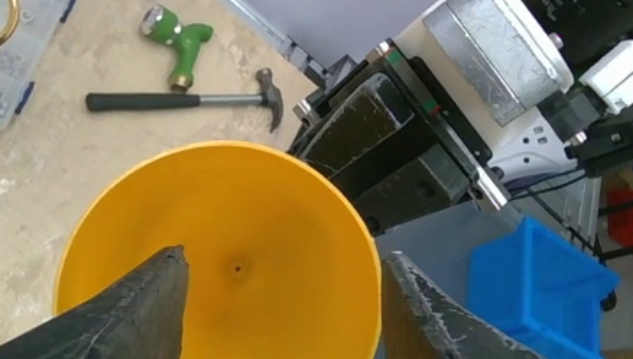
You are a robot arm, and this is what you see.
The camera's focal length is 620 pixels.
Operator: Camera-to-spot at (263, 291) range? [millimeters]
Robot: 188
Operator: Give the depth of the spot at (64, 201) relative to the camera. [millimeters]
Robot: 593
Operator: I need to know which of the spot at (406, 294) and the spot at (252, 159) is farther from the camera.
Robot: spot at (252, 159)
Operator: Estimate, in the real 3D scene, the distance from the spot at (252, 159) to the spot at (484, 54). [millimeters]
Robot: 78
